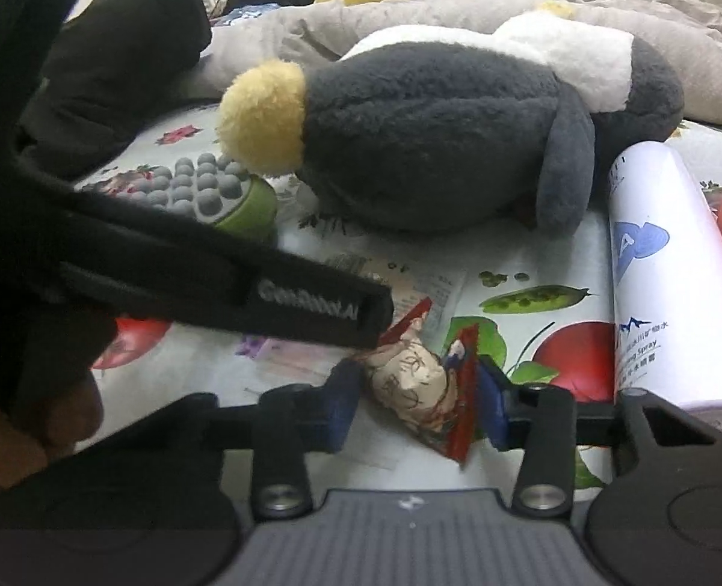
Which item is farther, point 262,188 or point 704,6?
point 704,6

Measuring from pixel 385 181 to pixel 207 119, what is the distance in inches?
15.46

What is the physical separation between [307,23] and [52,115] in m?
0.319

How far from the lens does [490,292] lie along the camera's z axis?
8.42 inches

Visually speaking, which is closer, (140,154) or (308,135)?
(308,135)

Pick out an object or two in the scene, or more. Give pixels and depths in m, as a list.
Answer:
- small sachet (424, 389): 0.138 m

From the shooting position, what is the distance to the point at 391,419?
16.8cm

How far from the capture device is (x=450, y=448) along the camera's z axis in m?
0.150

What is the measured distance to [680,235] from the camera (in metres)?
0.147

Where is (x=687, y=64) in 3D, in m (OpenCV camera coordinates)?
(0.334, -0.235, 0.325)

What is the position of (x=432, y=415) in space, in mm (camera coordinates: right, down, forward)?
(23, 41, 142)

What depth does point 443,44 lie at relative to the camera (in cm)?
17.7

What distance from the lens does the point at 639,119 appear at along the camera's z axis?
212 mm

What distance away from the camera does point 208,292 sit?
8.8 cm

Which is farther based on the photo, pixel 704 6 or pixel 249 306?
pixel 704 6

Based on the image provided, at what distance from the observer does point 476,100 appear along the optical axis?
167 millimetres

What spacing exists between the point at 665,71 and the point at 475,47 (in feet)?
0.463

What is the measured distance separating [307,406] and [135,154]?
1.473 ft
